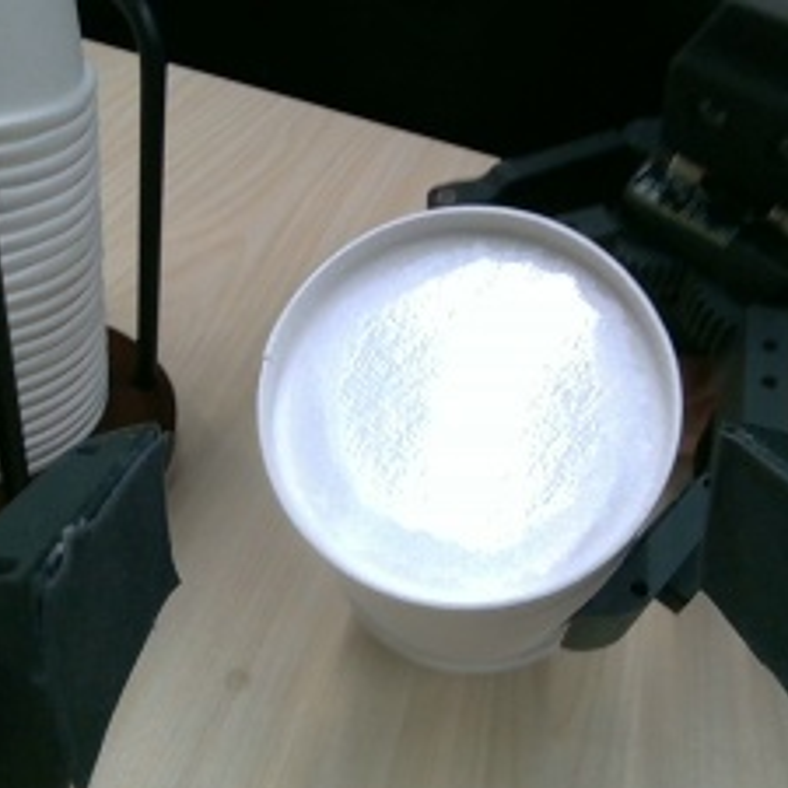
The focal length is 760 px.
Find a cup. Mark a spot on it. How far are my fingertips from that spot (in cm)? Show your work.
Where the fingertips would meet: pixel (426, 471), depth ≈ 11.4 cm
Cup: pixel (471, 386), depth ≈ 9.8 cm
Forward = object depth − fingertip depth = 9.8 − 11.4 = -1.6 cm
Right of the fingertips ≈ 0.4 cm
Down from the fingertips ≈ -1.2 cm
Distance = √(forward² + right² + down²) = √((-1.6)² + 0.4² + (-1.2)²) = 2.0 cm
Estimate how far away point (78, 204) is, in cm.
18.0
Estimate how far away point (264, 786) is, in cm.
17.2
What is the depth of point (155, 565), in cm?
9.4
